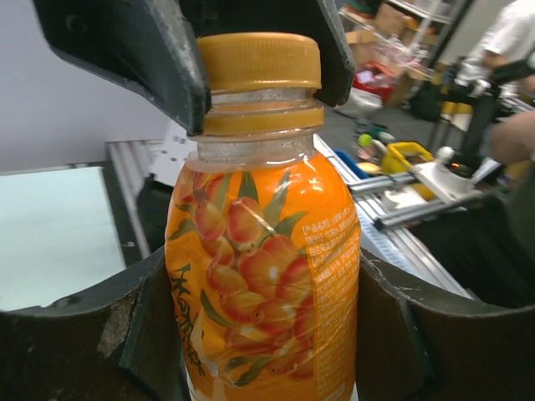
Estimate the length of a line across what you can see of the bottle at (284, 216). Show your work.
Actual span ~ 5.9 cm
Edges: (169, 216), (357, 216)
Apparent span = 357 - 169 = 188 px
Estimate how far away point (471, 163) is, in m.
0.84
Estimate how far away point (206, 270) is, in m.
0.09
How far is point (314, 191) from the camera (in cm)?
9.2
